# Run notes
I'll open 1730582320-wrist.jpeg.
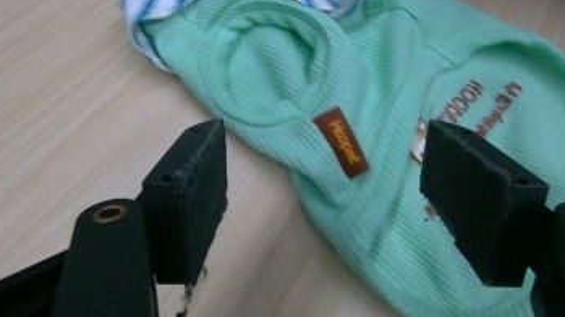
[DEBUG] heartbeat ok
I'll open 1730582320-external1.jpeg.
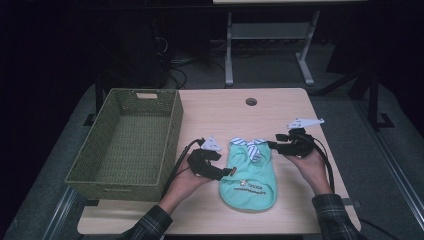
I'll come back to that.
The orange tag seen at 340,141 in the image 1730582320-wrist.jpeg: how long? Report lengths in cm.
3
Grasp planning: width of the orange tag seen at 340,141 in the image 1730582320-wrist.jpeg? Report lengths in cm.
1
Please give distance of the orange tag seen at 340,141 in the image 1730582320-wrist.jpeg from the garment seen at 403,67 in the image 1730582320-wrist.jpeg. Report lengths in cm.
6
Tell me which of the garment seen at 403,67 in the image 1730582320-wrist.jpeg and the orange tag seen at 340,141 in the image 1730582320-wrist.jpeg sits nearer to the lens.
orange tag
